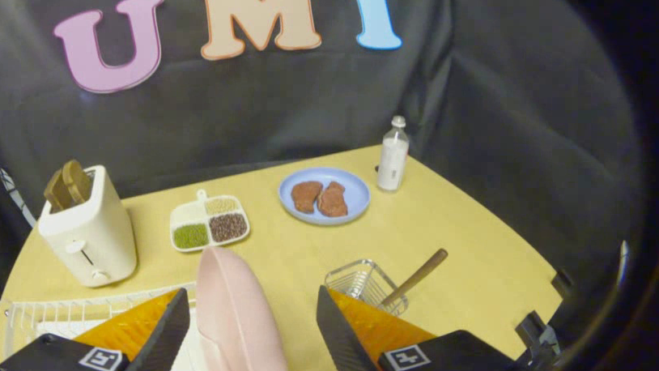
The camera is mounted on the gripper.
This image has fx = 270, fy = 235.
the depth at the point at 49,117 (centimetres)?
about 38.5 centimetres
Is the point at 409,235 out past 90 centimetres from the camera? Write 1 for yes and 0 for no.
0
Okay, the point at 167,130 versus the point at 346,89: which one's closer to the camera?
the point at 167,130
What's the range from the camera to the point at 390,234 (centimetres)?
about 54.7 centimetres
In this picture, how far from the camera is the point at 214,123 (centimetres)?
about 71.3 centimetres
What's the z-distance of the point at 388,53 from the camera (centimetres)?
about 85.6 centimetres
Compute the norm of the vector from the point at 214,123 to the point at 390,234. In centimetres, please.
about 59.7 centimetres
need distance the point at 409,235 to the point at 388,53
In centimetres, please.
about 74.1 centimetres
